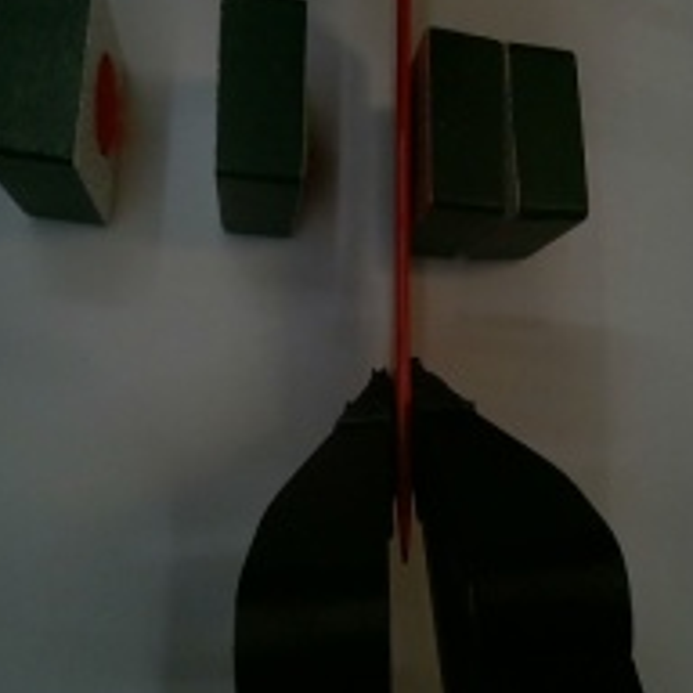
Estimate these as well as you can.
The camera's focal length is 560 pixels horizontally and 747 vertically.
**Where in the image do you see any sushi blocks, and how far from the camera (in meters)?**
(x=499, y=142), 0.128 metres

**Find the red knife. Give the pixel, then the depth in meters.**
(x=402, y=193), 0.123 metres

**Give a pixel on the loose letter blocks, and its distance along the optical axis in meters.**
No loose letter blocks visible.

**i need the depth for the point at (x=84, y=629)
[meters]**
0.140 metres.

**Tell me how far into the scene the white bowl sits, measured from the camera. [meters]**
Not visible.

